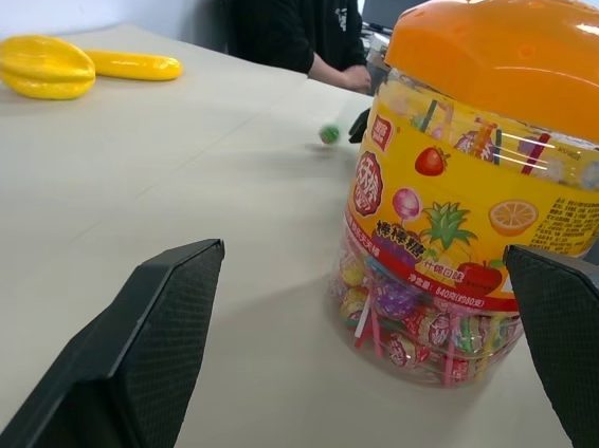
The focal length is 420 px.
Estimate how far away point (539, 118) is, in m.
0.15
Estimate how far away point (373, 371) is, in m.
0.26
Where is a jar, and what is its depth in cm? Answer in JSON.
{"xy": [498, 187], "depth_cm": 16.6}
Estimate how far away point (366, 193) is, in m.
0.22
